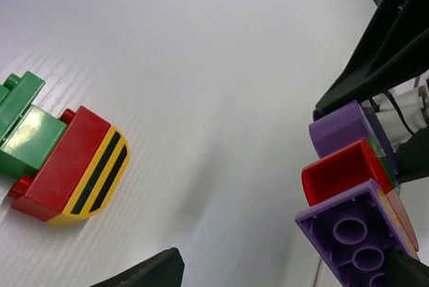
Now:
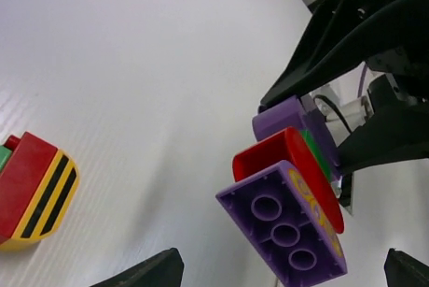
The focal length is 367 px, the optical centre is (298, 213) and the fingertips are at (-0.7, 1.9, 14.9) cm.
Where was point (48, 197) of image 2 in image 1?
[99, 174]
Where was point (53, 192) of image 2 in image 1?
[104, 168]
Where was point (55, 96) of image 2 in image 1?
[111, 72]
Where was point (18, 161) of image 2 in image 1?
[72, 135]
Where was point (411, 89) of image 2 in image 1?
out of view
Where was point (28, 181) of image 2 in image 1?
[80, 156]
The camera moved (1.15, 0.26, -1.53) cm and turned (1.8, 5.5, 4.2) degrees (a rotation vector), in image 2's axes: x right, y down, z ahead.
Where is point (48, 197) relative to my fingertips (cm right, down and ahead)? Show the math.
Match in image 1: (99, 174)
Lens distortion: small
Without the rotation = (99, 174) rotated by (-1.8, -5.5, -4.2) degrees = (49, 200)
Parallax in y = 200 - 197 = 3 px, too small to triangulate
Estimated depth ≈ 21.8 cm
Right of the camera ≈ -15.0 cm
Down from the camera ≈ -1.0 cm
From the fingertips = (right, down, depth) - fingertips = (-15.0, -1.0, 21.8) - (-0.7, 1.9, 14.9) = (-14.3, -2.9, 6.9) cm
Would the fingertips close on that exact spot? no
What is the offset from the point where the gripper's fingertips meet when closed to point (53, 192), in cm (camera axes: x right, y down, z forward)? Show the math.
Match in image 1: (104, 168)
Lens distortion: small
Without the rotation = (104, 168) rotated by (-1.8, -5.5, -4.2) degrees = (54, 194)
Parallax in y = 194 - 192 = 2 px, too small to triangulate
Estimated depth ≈ 22.1 cm
Right of the camera ≈ -14.9 cm
Down from the camera ≈ -1.3 cm
From the fingertips = (right, down, depth) - fingertips = (-14.9, -1.3, 22.1) - (-0.7, 1.9, 14.9) = (-14.2, -3.2, 7.2) cm
Would the fingertips close on that exact spot? no
